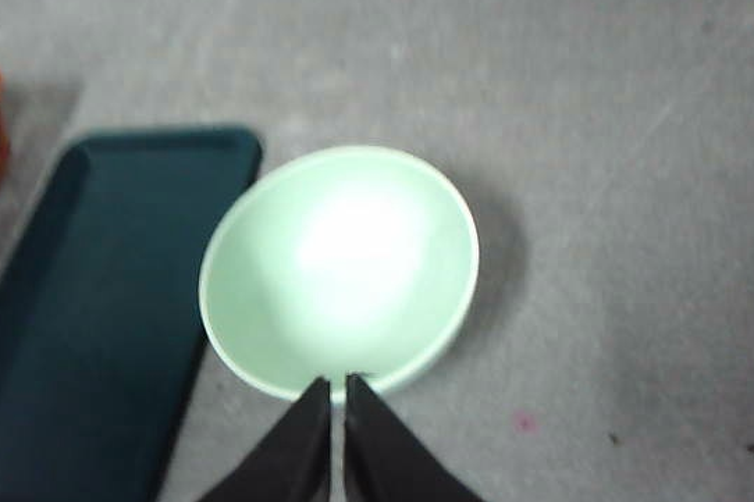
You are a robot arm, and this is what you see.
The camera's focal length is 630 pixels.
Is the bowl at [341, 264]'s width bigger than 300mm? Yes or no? No.
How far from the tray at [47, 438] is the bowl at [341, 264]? 190mm.
